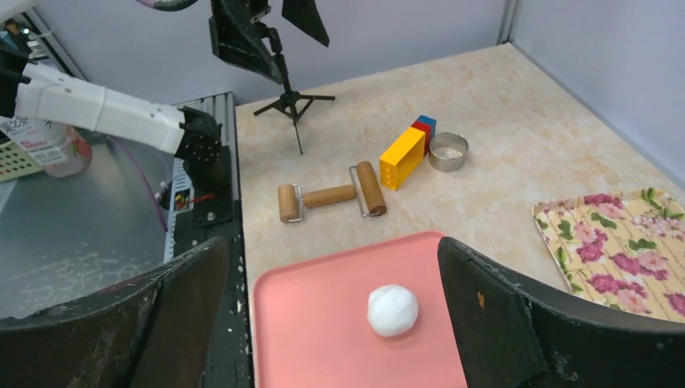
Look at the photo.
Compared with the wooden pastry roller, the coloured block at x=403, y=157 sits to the right in the photo.
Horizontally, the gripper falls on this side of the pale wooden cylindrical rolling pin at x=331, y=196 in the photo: right
